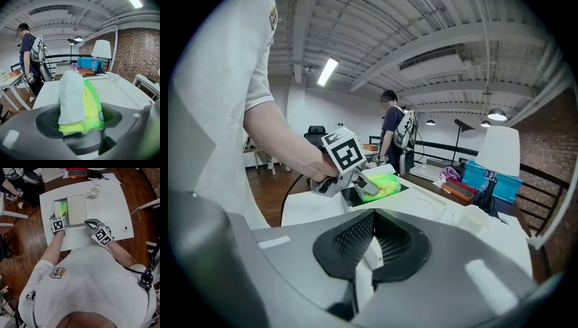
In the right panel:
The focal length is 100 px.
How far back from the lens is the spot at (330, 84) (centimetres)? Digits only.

294

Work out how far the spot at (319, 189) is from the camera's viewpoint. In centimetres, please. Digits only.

21

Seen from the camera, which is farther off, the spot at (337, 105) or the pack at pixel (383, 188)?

spot at (337, 105)

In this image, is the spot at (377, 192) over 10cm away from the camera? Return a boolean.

True

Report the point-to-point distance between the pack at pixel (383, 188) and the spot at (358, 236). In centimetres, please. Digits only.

22

